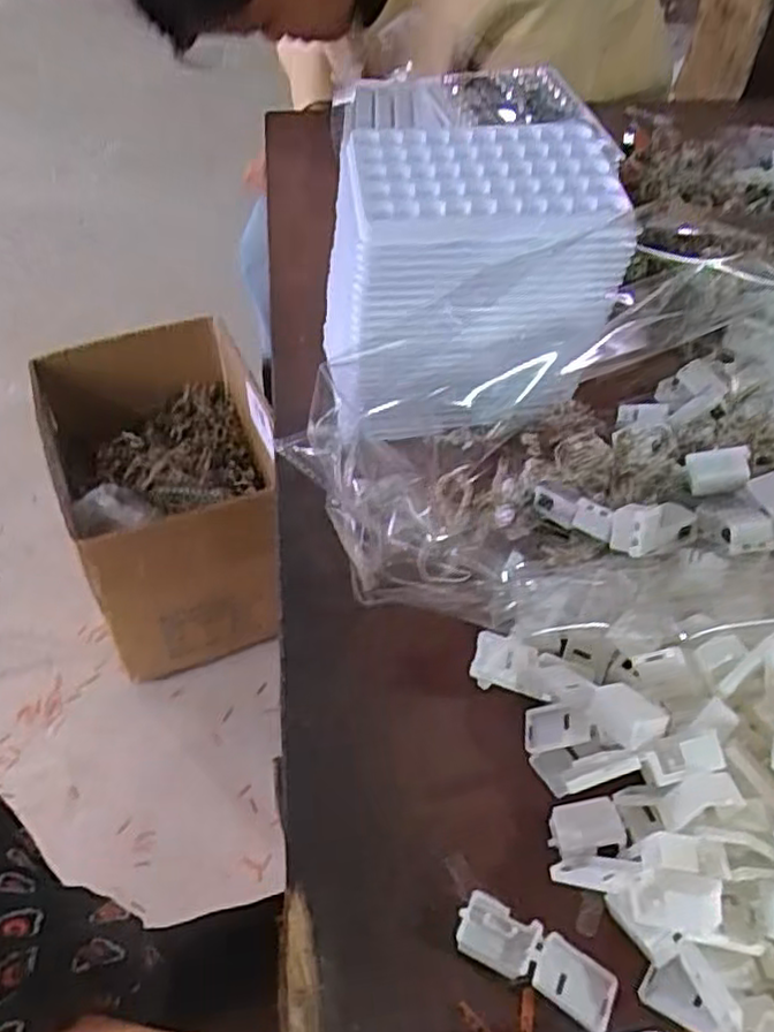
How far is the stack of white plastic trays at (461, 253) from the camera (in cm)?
41.2
